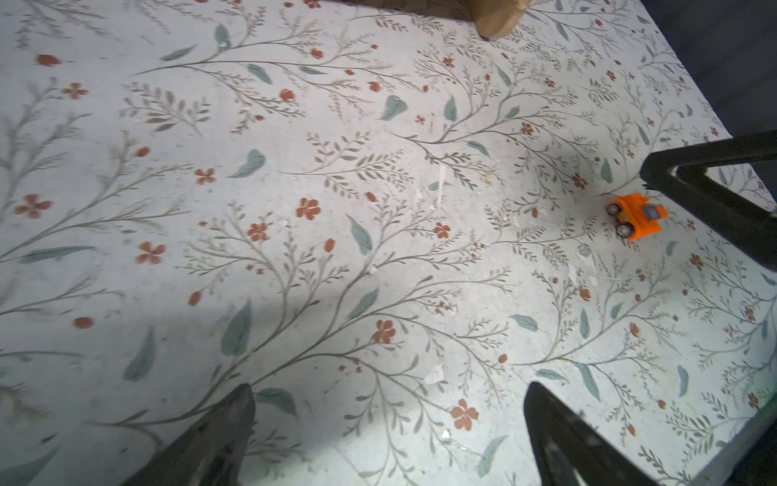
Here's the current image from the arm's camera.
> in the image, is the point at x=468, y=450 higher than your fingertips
No.
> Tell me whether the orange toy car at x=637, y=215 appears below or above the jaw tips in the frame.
The orange toy car at x=637, y=215 appears above the jaw tips in the frame.
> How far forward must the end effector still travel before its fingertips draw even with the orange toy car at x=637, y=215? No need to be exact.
Along where the gripper points, the separation between its tips and the orange toy car at x=637, y=215 is 19 centimeters.
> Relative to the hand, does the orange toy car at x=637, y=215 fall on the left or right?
Relative to the end effector, the orange toy car at x=637, y=215 falls on the right.
